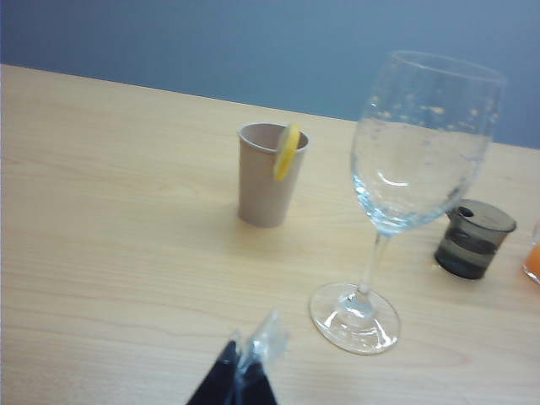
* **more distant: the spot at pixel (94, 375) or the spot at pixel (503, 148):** the spot at pixel (503, 148)
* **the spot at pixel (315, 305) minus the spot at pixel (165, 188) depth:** -128 millimeters
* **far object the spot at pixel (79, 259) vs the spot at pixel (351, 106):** the spot at pixel (351, 106)
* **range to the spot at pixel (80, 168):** 455 millimeters
